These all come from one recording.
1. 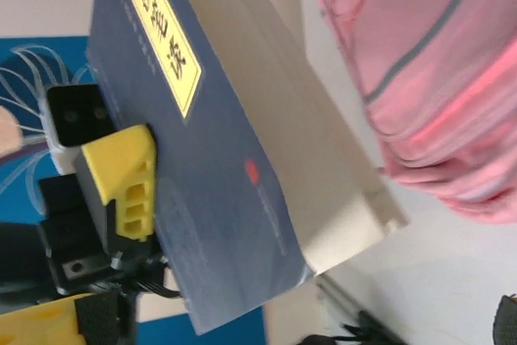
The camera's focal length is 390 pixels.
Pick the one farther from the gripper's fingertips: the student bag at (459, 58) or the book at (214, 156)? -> The student bag.
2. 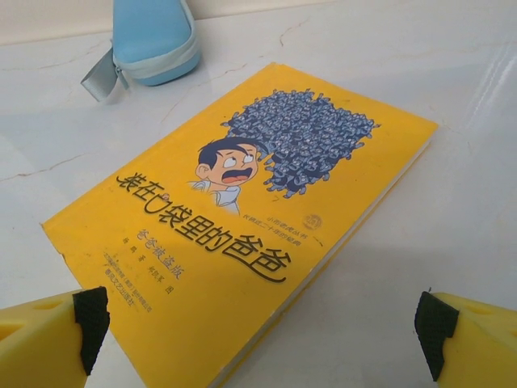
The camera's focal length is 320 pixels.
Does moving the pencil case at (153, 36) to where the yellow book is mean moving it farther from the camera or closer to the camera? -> Closer.
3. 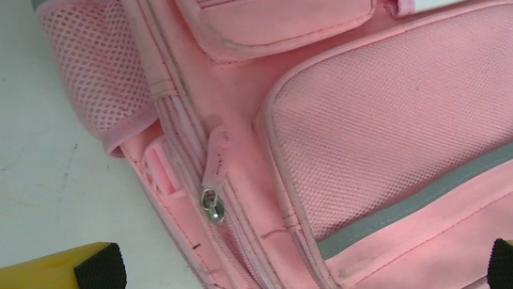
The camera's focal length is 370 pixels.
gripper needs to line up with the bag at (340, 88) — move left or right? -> Right.
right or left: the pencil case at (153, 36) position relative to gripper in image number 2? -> Left.
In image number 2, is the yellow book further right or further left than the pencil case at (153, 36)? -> Right.
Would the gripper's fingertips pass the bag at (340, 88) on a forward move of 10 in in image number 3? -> Yes.
